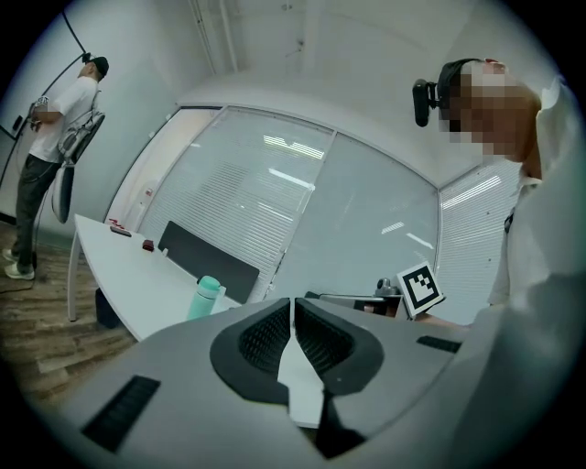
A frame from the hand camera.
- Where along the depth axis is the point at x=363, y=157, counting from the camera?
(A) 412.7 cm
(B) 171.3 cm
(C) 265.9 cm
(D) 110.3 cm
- (D)
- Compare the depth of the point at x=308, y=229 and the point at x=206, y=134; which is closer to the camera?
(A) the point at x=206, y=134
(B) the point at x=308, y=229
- (B)
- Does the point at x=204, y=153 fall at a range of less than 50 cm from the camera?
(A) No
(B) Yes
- (A)
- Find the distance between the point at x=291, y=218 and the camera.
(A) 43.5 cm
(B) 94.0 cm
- (B)
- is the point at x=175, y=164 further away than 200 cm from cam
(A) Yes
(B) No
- (B)
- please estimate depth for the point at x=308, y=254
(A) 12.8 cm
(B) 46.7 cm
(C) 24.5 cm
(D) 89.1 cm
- (D)
